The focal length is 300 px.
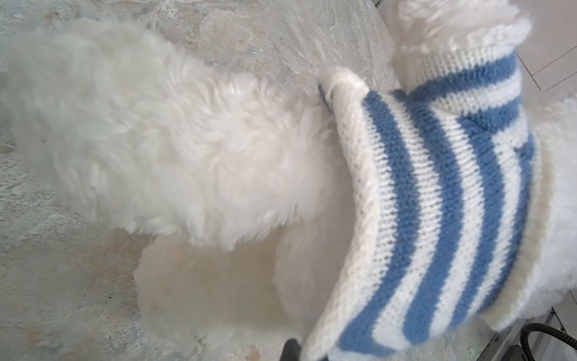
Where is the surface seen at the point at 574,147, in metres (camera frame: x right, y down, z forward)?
(0.122, -0.013, 0.122)

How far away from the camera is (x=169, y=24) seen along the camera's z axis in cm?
33.4

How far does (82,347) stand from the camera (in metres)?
0.186

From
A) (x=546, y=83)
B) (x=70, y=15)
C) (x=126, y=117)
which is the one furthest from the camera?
(x=546, y=83)

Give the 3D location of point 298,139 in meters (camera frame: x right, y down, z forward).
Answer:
(0.003, -0.012, 0.095)

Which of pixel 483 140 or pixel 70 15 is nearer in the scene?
pixel 483 140

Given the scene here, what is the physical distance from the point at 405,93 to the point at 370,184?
40 millimetres

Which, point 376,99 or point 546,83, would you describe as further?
point 546,83

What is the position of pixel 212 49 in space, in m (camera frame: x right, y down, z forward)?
(-0.087, -0.141, 0.353)

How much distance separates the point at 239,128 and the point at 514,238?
95 millimetres

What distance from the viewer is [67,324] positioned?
0.614 feet

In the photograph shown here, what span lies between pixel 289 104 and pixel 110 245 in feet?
0.601

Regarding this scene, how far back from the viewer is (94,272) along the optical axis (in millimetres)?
206

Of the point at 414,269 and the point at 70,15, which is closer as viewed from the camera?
the point at 414,269

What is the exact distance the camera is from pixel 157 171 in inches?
3.37

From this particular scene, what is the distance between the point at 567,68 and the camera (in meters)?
0.516

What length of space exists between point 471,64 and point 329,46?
464 mm

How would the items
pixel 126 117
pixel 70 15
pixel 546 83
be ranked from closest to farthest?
pixel 126 117
pixel 70 15
pixel 546 83

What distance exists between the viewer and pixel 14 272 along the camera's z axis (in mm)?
185

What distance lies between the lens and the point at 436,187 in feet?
0.276

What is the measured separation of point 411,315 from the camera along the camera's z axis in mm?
91

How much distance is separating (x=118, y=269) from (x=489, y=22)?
0.782 feet
